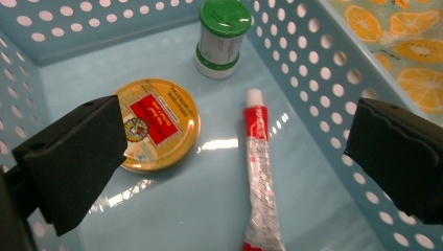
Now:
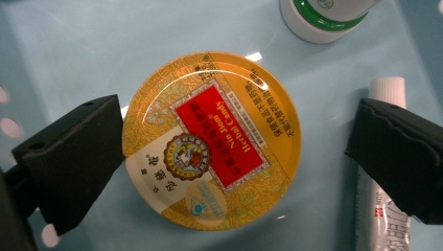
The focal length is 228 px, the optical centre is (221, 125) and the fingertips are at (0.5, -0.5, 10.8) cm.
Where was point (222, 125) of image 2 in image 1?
[155, 112]
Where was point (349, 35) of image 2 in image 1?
[235, 74]
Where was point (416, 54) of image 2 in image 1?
[275, 83]
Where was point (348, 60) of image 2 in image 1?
[237, 86]
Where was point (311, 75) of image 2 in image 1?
[215, 95]
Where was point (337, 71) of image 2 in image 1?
[231, 92]
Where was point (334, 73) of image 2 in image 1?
[229, 94]
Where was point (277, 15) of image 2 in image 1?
[193, 66]
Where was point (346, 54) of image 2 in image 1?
[235, 84]
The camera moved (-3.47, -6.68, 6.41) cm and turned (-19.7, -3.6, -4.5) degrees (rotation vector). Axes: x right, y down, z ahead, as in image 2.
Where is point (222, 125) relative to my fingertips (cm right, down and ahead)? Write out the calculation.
In image 1: (155, 112)
Lens distortion: small
Without the rotation = (155, 112) rotated by (19.7, 3.6, 4.5) degrees = (170, 24)
Shift in y = 24 - 125 = -101 px
Pixels from centre = 24 - 125 = -101 px
Depth = (focal length * move down - pixels from centre * move ahead) / shift = (228 * (-6.68) - (-101) * 6.41) / (-101) = (-1523.04 - (-647.41)) / (-101) = -875.63 / (-101) = 8.7 cm
Right of the camera = (x - centre x) * depth / focal length = (222 - 221) * 8.7 / 228 = 0.0 cm
Down from the camera = (y - centre y) * depth / focal length = (125 - 125) * 8.7 / 228 = 0.0 cm
From the fingertips = (right, down, depth) - fingertips = (0.0, 0.0, 8.7) - (0.5, -0.5, 10.8) = (-0.5, 0.5, -2.1) cm
Between the fingers? yes
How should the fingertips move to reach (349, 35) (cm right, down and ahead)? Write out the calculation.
In image 1: (235, 74)
Lens distortion: small
Without the rotation = (235, 74) rotated by (19.7, 3.6, 4.5) degrees = (261, -18)
Shift in x = 261 - 349 = -88 px
Pixels from centre = 261 - 221 = 40 px
Depth = (focal length * move right - pixels from centre * move ahead) / shift = (228 * (-3.47) - 40 * 6.41) / (-88) = (-791.16 - 256.4) / (-88) = -1047.56 / (-88) = 11.9 cm
Right of the camera ~ 6.8 cm
Down from the camera ~ -4.8 cm
From the fingertips = (right, down, depth) - fingertips = (6.8, -4.8, 11.9) - (0.5, -0.5, 10.8) = (6.3, -4.3, 1.1) cm
Between the fingers? no
